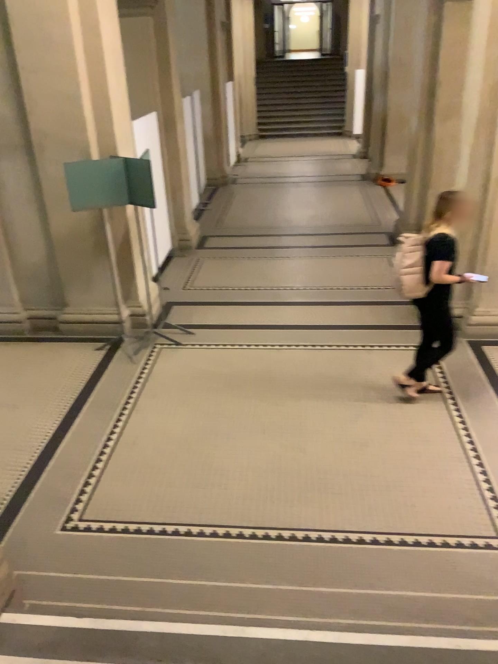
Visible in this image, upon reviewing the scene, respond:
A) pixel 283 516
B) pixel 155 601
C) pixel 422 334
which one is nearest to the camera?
pixel 155 601

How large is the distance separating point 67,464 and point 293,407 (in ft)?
5.80

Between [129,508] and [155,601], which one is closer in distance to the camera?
[155,601]

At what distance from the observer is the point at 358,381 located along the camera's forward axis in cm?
476

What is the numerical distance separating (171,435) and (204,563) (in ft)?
4.04

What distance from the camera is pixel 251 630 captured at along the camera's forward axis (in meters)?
2.60

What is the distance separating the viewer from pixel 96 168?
15.7ft

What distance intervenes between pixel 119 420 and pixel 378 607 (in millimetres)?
2394

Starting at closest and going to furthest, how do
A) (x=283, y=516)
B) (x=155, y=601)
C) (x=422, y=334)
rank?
(x=155, y=601), (x=283, y=516), (x=422, y=334)

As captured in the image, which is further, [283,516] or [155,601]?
[283,516]

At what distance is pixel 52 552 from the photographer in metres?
3.22

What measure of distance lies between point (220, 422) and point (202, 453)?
15.5 inches

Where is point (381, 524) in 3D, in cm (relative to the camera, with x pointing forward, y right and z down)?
(331, 80, 119)

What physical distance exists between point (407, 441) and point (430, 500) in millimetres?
601

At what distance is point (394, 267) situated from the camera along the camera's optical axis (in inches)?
162

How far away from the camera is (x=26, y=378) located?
16.2 ft

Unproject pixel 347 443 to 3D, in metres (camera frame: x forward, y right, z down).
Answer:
(4.02, 0.73, 0.86)

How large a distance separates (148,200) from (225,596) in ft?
10.8

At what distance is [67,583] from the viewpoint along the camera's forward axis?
119 inches

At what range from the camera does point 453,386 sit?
4.66m

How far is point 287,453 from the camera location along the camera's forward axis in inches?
156

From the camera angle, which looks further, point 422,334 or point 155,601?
point 422,334

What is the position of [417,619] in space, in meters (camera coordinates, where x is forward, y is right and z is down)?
(2.76, 0.85, 1.47)
